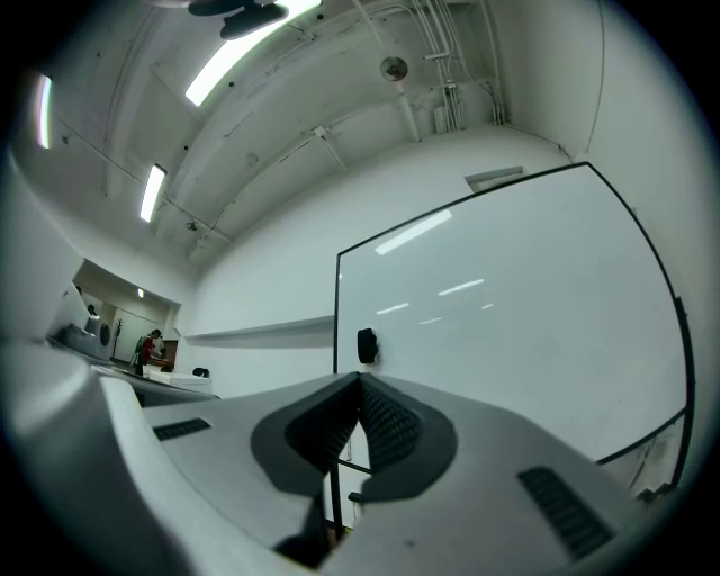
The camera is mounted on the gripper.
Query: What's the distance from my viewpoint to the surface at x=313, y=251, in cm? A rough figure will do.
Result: Around 126 centimeters.
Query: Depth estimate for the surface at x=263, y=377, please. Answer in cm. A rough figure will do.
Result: Roughly 124 centimeters from the viewpoint.
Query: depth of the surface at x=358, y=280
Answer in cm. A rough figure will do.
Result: Somewhere near 70 centimeters.
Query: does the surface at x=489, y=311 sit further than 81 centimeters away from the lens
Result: No
